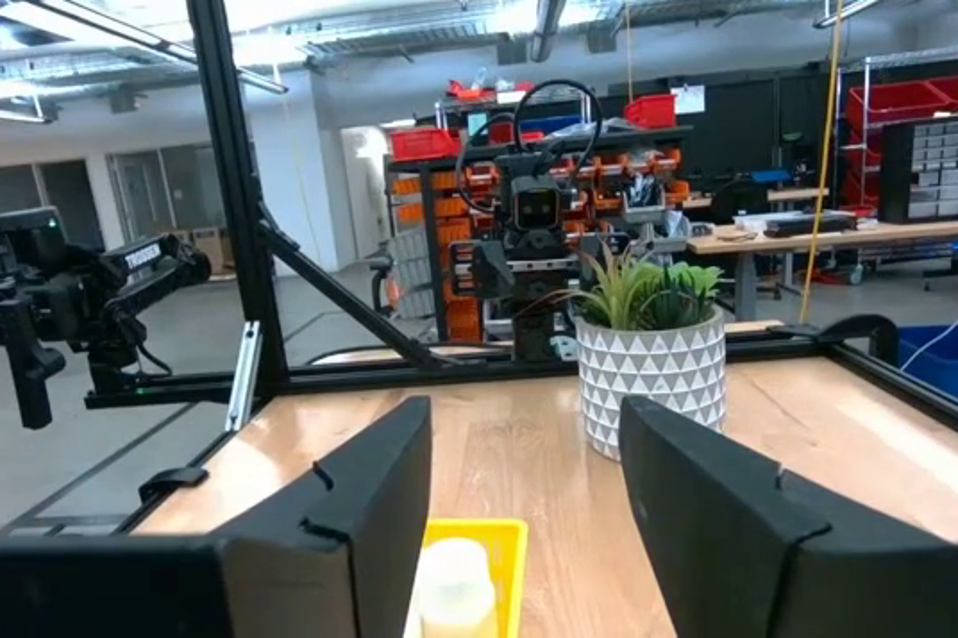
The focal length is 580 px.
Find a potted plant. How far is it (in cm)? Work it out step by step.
Position in the image: (649, 319)
Endpoints: (579, 359), (724, 341)
Span in pixels = sqrt((724 - 579)^2 + (359 - 341)^2) = 146 px
Actual span ≈ 12.3 cm
Distance = focal length * actual span / span in pixels = 580 * 12.3 / 146 = 48.9 cm
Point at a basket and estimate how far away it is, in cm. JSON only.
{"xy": [503, 533], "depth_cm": 38.7}
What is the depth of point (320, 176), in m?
5.125
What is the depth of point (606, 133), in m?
2.138
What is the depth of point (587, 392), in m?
0.532
